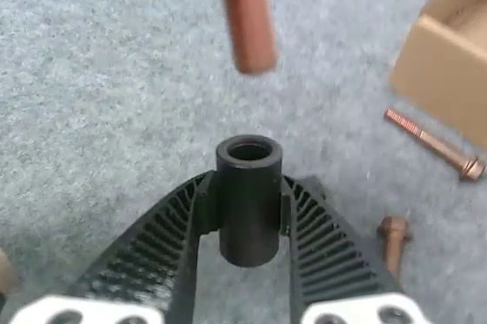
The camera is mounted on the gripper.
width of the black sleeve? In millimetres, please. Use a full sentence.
Width-wise, the black sleeve comes in at 18 mm.
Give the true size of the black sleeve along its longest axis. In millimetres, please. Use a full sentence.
Along its longest axis, the black sleeve measures 42 mm.
